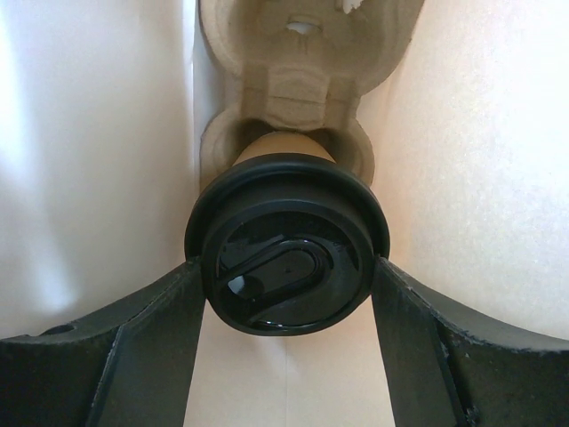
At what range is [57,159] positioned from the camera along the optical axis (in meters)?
0.187

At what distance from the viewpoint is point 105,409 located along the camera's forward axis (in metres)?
0.066

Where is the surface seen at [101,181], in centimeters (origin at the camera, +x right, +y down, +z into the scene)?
(-11.1, -2.2, 20.2)

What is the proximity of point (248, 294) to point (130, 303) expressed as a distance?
5.9 centimetres

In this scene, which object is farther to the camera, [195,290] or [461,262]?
[461,262]

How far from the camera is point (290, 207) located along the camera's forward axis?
12.5cm

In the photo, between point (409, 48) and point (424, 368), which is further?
point (409, 48)

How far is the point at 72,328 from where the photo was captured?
0.074m

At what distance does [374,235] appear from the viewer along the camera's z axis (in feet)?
0.473

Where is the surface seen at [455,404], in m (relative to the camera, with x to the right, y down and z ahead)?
(0.035, 0.039, 0.073)

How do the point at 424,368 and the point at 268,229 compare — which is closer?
the point at 424,368

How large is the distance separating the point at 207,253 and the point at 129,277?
13.2 cm

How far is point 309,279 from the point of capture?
14.2 cm

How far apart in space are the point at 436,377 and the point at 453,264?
11.6 cm

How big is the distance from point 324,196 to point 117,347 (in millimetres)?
84

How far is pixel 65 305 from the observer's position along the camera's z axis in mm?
218

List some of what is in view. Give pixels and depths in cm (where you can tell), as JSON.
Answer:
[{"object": "takeout coffee", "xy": [284, 253], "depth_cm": 13.7}, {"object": "pulp carrier", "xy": [298, 72]}]

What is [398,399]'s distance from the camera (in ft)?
0.363
